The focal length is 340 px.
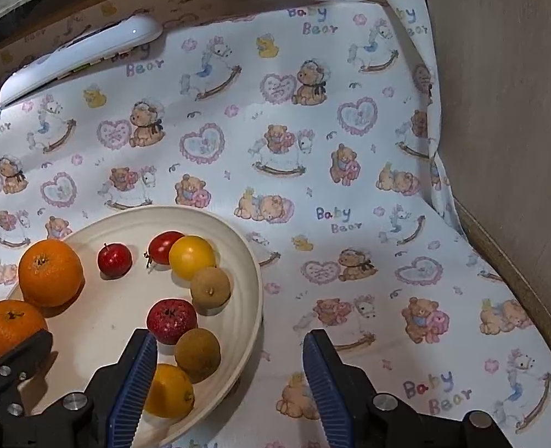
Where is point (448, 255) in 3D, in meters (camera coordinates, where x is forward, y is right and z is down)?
(0.227, 0.130, 0.021)

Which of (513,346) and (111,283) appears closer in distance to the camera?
(513,346)

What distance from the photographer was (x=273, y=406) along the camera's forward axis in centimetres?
15.4

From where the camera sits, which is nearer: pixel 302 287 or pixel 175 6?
pixel 302 287

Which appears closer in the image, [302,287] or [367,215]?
[302,287]

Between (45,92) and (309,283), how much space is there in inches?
9.50

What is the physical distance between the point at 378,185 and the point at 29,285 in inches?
11.57

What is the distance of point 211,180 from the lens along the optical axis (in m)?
0.275

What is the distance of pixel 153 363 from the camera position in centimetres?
10.6

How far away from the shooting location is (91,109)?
21.5cm

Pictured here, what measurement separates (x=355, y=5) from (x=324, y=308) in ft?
0.743

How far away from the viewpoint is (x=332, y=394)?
8.2cm

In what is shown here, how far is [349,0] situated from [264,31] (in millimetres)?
89

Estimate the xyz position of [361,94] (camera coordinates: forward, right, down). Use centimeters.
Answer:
(25.8, 7.3, -10.7)

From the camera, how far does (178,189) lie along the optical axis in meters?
0.274

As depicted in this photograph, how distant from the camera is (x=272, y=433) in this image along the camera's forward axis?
0.464ft

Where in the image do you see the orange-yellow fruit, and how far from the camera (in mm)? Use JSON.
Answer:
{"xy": [171, 391], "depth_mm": 133}

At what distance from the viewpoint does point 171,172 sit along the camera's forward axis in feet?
0.876
